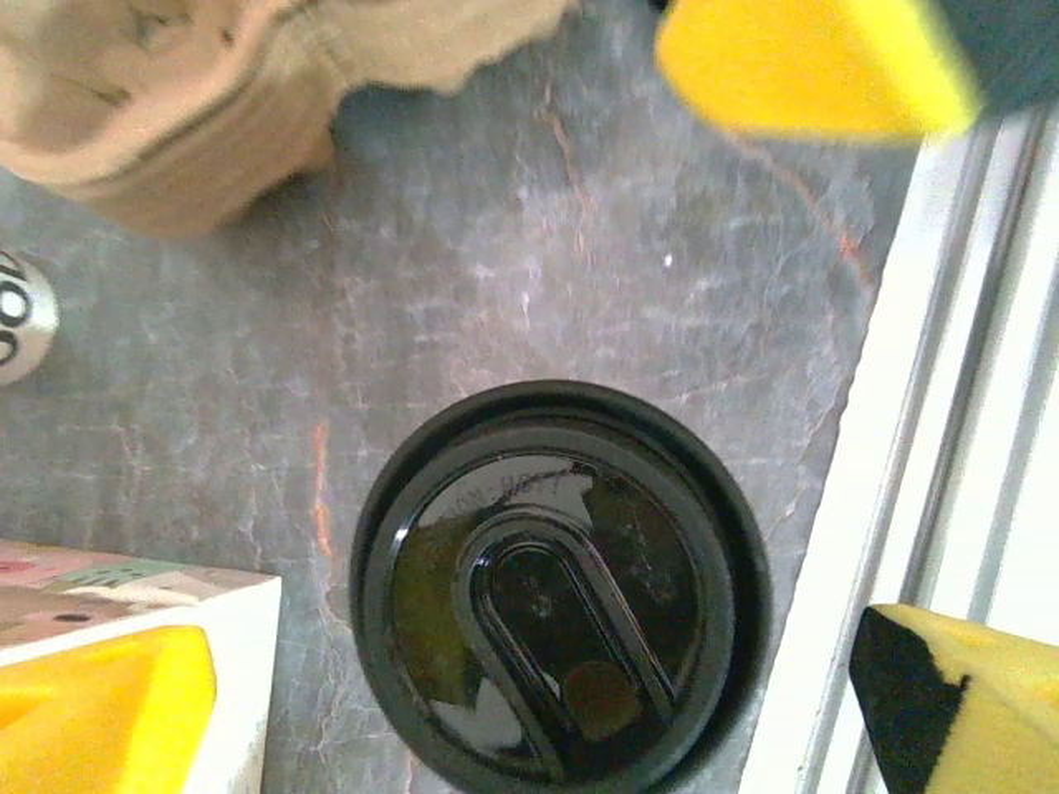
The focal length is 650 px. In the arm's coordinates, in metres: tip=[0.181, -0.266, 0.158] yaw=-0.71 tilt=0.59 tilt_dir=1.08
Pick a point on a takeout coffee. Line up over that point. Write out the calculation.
Takeout coffee: at (560, 588)
Going straight down, the gripper lands at: (557, 597)
Error right in the picture ≈ 0.000 m
Error up in the picture ≈ 0.001 m
Picture right, in the arm's axes = (cos(yaw), sin(yaw)) = (cos(-0.71), sin(-0.71)) = (0.758, -0.652)
Picture up, in the arm's axes = (-sin(yaw), cos(yaw)) = (0.652, 0.758)
Move = error right * picture right + error up * picture up = 0.000 * (0.758, -0.652) + 0.001 * (0.652, 0.758) = (0.001, 0.001) m
New position = tip + move = (0.181, -0.266) + (0.001, 0.001) = (0.182, -0.265) m
Distance to move = sqrt(0.001^2 + 0.001^2) = 0.001 m
Lined up to begin with (within 0.02 m)? 0.001 < 0.02, so yes
